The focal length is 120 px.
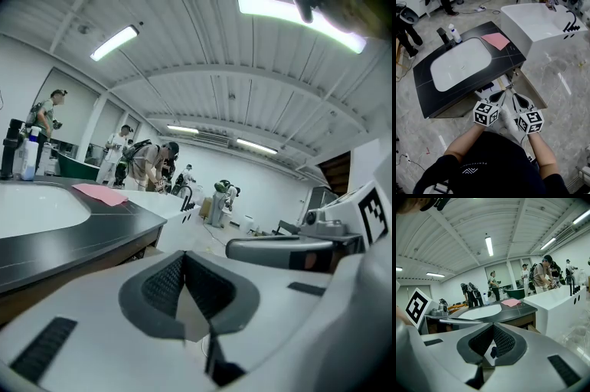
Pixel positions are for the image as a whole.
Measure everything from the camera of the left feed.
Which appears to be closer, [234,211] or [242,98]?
[242,98]

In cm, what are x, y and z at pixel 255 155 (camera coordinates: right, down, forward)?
(213.4, -139.7, 381.1)

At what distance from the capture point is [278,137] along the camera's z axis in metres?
2.500

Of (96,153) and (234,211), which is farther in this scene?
(234,211)

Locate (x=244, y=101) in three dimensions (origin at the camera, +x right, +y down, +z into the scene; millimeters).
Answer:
(1053, -1913, 1953)

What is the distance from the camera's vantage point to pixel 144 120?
3.631 m

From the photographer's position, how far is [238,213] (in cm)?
411.9

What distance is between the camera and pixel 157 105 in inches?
111.49

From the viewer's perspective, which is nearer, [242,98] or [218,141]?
[242,98]

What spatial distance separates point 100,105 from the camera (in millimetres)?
2042

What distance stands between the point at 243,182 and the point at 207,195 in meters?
1.383

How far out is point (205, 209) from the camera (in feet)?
12.154

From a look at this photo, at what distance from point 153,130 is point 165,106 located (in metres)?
1.666

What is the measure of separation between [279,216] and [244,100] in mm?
3825

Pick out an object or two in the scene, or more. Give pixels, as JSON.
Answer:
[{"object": "cloth", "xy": [101, 194]}]

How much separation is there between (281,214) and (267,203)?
672 mm

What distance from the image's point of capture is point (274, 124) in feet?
7.306

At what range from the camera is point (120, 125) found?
2.895 metres
